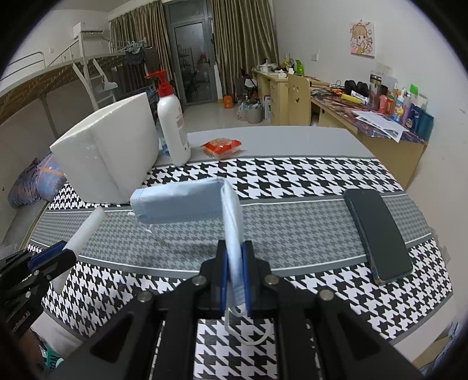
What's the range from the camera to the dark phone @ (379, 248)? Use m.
0.169 metres.
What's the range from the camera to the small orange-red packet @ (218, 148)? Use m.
0.352 metres.
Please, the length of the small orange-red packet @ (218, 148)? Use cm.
7.3 centimetres.
